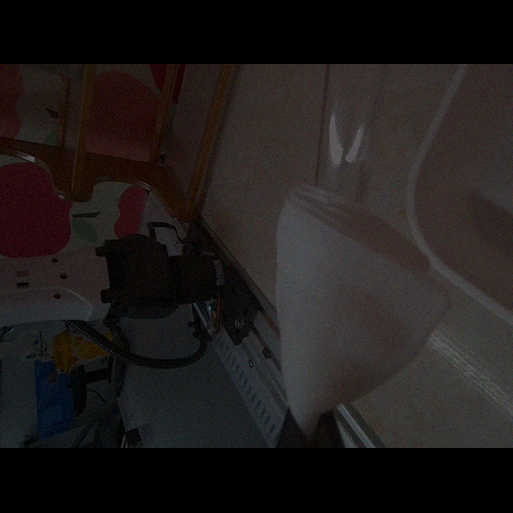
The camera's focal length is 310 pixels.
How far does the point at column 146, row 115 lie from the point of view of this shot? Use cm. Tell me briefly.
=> 60.2 centimetres.
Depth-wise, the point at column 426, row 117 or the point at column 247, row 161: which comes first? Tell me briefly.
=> Should be the point at column 426, row 117.
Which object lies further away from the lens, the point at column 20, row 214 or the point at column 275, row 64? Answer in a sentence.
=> The point at column 20, row 214 is deeper.
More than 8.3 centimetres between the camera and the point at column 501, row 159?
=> Yes
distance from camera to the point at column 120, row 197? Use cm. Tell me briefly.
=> 67.7 centimetres, roughly.
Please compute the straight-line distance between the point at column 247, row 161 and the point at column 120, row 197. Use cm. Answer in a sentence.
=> It's about 37.6 centimetres.
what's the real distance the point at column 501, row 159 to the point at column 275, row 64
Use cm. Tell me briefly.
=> 27.1 centimetres
